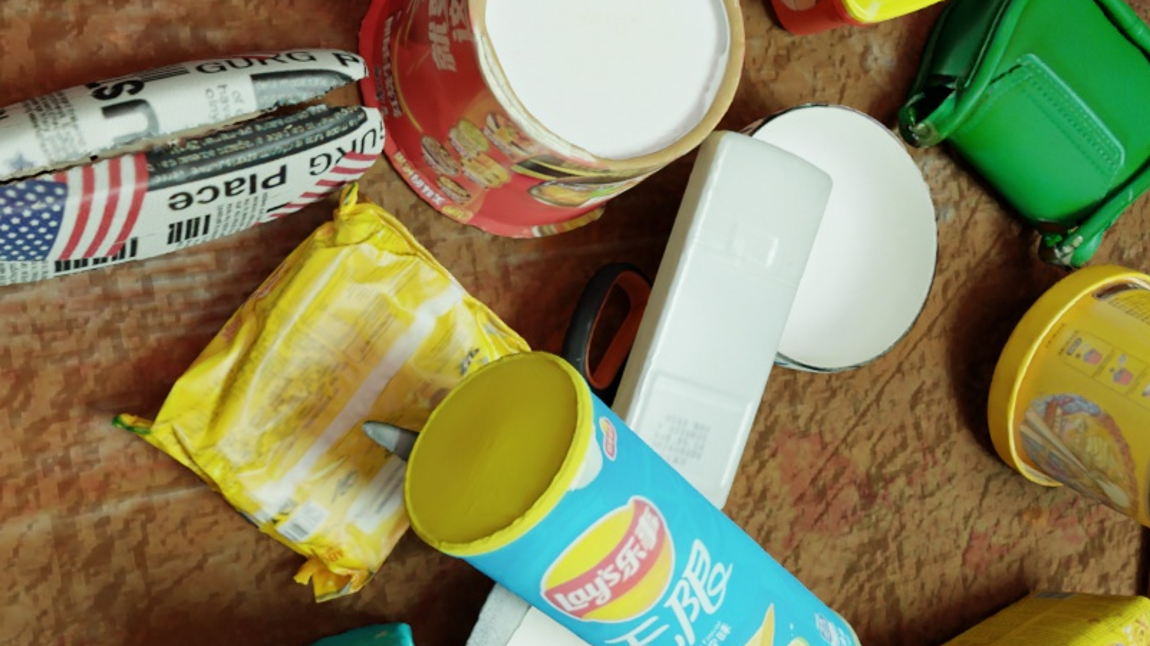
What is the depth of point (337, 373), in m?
0.487
